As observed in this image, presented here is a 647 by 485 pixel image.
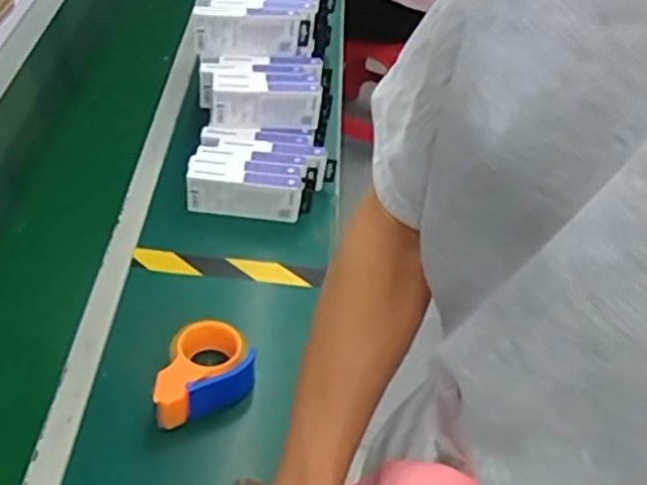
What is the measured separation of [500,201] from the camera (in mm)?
347

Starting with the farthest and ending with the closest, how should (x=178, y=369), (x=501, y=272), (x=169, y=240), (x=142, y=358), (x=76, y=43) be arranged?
(x=76, y=43), (x=169, y=240), (x=142, y=358), (x=178, y=369), (x=501, y=272)

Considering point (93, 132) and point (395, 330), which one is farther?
point (93, 132)

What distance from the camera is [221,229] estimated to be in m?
1.08

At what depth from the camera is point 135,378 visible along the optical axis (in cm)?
86.4

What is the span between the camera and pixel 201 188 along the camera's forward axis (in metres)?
1.04

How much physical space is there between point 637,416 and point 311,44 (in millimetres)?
997

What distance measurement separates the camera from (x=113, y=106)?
4.835 feet

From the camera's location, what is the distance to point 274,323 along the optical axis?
1.01 meters

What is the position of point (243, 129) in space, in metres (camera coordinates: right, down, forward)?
(-0.135, -0.186, 1.110)

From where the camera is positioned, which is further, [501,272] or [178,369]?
[178,369]

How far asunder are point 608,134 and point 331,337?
0.27 meters

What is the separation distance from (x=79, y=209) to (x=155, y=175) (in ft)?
0.56

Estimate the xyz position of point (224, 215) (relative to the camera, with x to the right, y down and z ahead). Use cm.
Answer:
(-16.3, -4.3, 109.6)

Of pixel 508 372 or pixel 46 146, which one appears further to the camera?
pixel 46 146

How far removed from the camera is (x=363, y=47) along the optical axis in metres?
2.57

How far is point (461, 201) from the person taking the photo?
14.39 inches

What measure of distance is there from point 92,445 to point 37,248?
1.338 ft

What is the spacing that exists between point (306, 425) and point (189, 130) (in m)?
0.80

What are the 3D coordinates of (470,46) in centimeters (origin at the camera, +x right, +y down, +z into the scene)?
(7.1, -9.6, 34.8)

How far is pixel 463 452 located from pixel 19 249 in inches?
32.65

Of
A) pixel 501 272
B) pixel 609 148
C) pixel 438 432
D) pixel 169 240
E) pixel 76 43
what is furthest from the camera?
pixel 76 43

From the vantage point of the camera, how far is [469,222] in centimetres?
36.9
